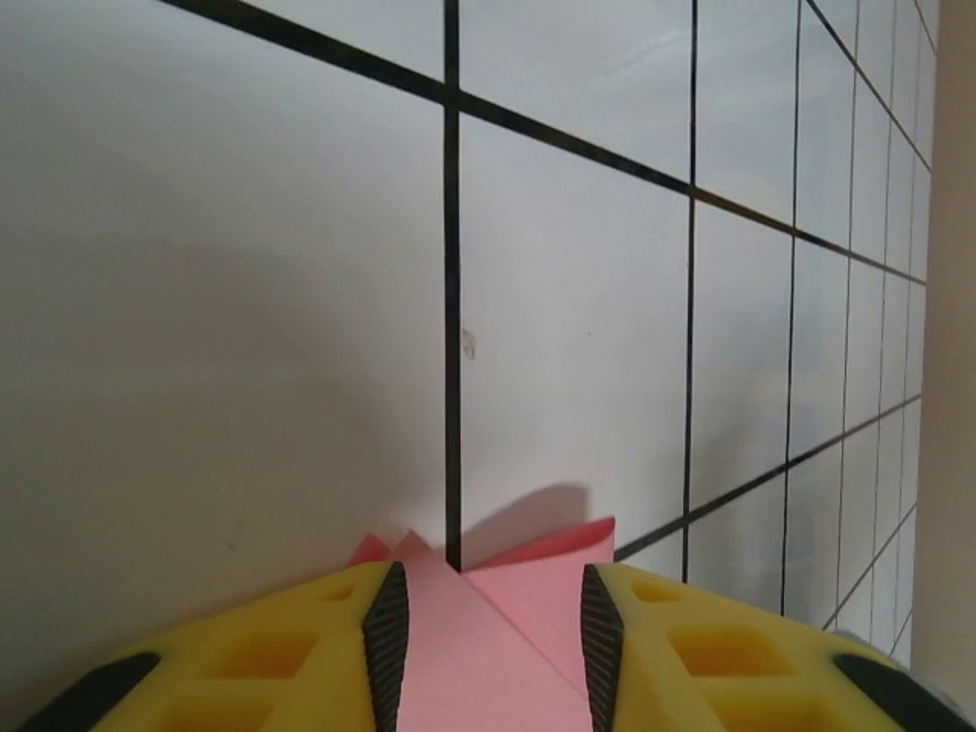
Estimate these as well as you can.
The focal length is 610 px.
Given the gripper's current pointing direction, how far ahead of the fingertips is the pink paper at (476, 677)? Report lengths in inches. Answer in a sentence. The remaining forward travel before the fingers are even with the pink paper at (476, 677) is 0.4 inches.
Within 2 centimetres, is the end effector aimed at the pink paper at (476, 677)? No.
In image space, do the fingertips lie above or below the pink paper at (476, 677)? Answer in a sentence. The fingertips appear above the pink paper at (476, 677) in the shot.
